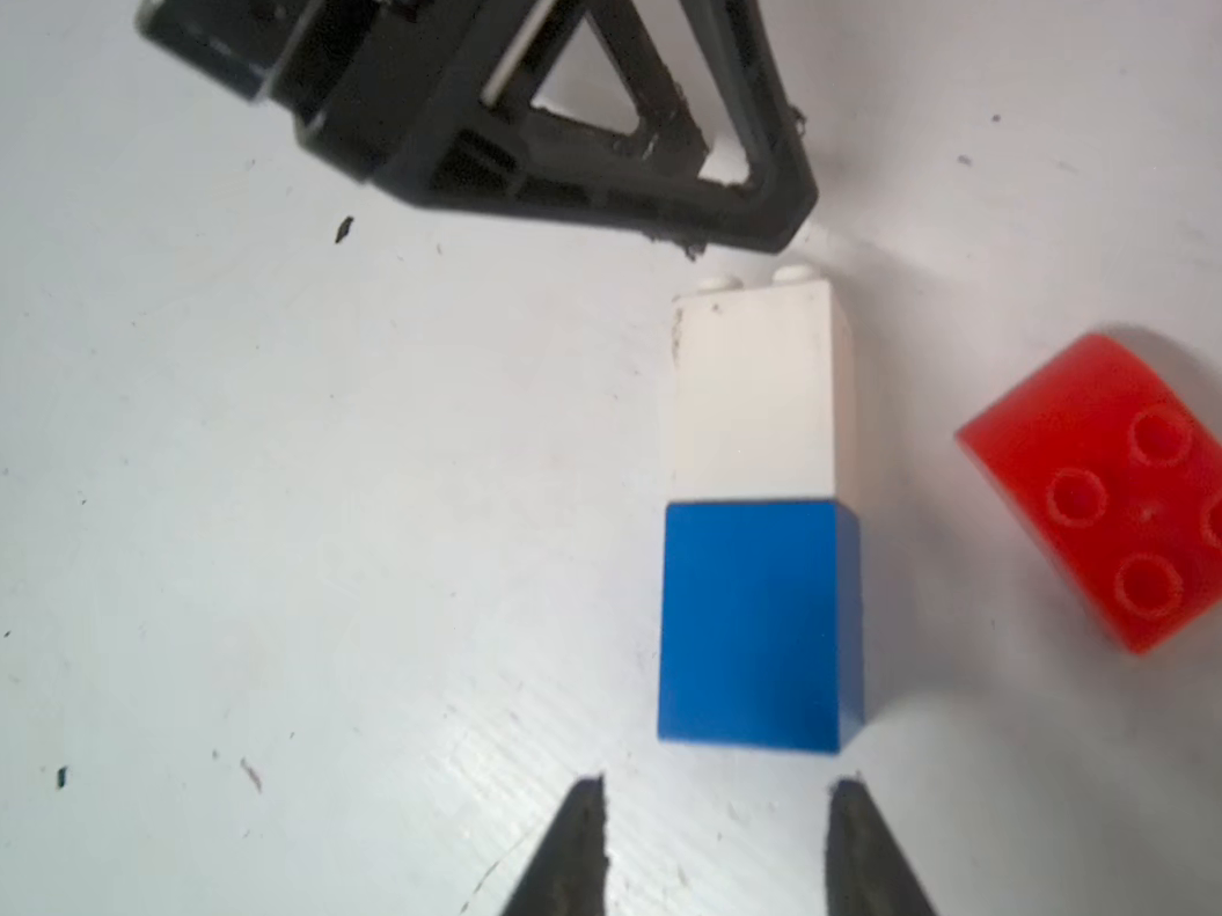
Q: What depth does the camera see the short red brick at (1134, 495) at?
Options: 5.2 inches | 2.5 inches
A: 5.2 inches
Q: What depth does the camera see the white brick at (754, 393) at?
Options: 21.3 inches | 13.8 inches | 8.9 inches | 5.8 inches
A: 5.8 inches
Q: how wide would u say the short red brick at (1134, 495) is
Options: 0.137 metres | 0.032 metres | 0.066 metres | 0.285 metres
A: 0.032 metres
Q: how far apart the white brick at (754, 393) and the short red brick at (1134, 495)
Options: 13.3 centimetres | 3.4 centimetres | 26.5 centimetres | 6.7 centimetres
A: 6.7 centimetres
